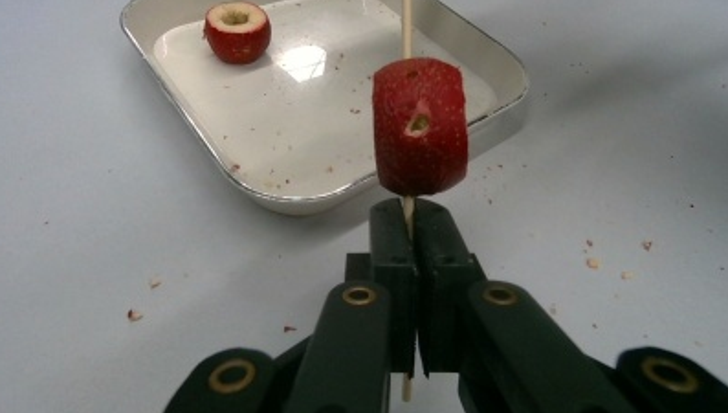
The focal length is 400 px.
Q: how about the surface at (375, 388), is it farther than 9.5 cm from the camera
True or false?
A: False.
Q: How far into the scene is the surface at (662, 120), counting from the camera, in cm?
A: 21.1 cm.
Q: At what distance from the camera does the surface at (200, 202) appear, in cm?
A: 14.6 cm.
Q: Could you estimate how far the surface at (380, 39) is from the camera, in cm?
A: 21.8 cm.
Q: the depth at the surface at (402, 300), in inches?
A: 2.8 in.
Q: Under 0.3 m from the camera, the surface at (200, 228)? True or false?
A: True.
